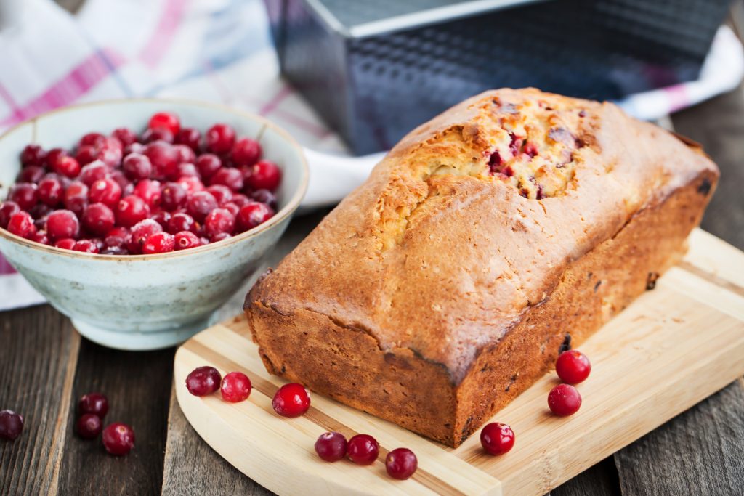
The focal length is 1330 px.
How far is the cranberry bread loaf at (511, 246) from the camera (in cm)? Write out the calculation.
Endpoints: (315, 392), (645, 121)
Actual size ≈ 17.9 cm
Size in pixels = sqrt((645 - 315)^2 + (392 - 121)^2) = 427 px
Depth = focal length * actual size / size in pixels = 1330 * 17.9 / 427 = 55.8 cm
